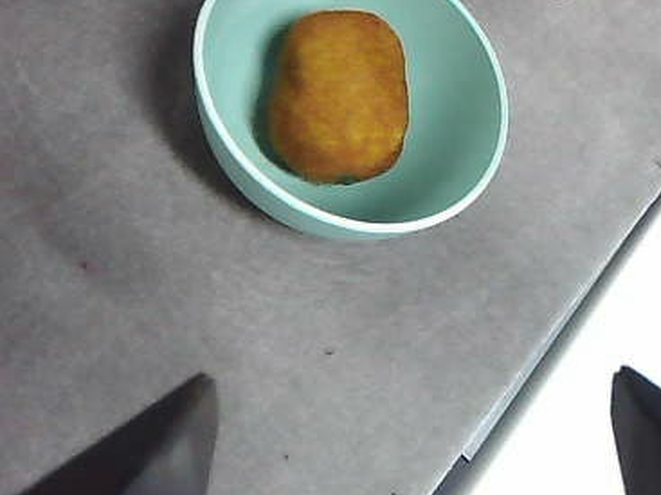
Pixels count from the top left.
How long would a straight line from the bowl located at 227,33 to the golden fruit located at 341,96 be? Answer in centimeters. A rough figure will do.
5 centimeters

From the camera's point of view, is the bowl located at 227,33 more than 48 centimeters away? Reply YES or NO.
NO

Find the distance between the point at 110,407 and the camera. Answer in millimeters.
285 millimeters

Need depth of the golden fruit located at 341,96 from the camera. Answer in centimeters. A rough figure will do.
30 centimeters

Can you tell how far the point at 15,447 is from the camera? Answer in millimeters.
273 millimeters

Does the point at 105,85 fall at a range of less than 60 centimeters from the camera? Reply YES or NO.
YES

